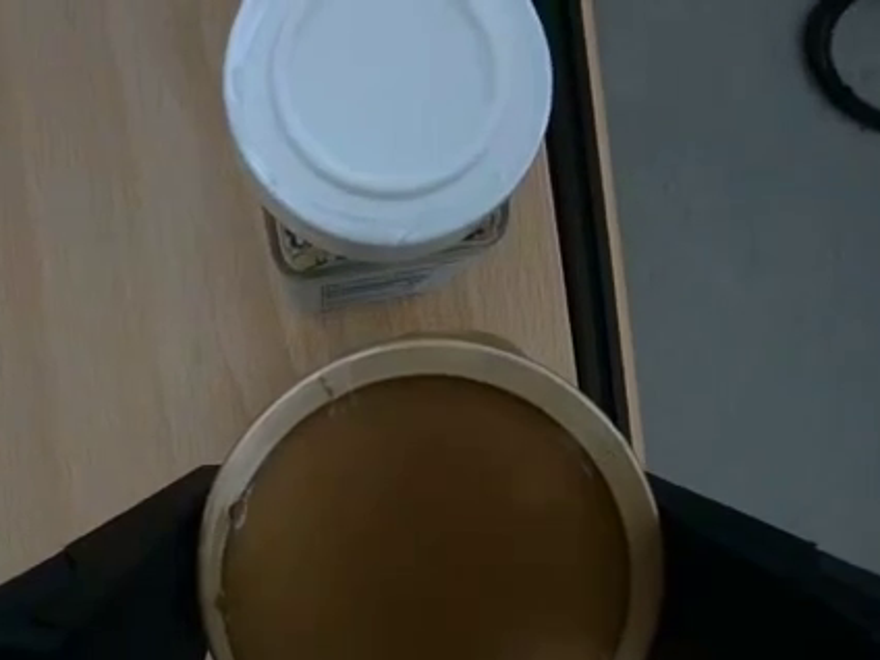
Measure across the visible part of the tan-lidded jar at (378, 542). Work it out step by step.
True size ≈ 5.9 cm
Opposite edges: (200, 542), (661, 542)
Size in the image = 661 - 200 = 461 px
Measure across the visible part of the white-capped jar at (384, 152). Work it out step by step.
True size ≈ 4.0 cm
Opposite edges: (237, 152), (538, 152)
Size in the image = 538 - 237 = 301 px
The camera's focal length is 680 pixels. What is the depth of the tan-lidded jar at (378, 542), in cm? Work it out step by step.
Distance = focal length × true size / size in the image = 680 × 5.9 / 461 = 8.7 cm
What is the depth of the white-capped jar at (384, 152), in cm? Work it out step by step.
Distance = focal length × true size / size in the image = 680 × 4.0 / 301 = 9.0 cm
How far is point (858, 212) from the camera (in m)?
1.144
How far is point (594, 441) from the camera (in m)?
0.083
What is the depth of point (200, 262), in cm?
19.5
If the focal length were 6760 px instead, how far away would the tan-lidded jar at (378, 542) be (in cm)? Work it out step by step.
Distance = focal length × true size / size in the image = 6760 × 5.9 / 461 = 86.5 cm
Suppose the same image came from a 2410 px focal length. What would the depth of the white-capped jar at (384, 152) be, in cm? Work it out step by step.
Distance = focal length × true size / size in the image = 2410 × 4.0 / 301 = 32.0 cm
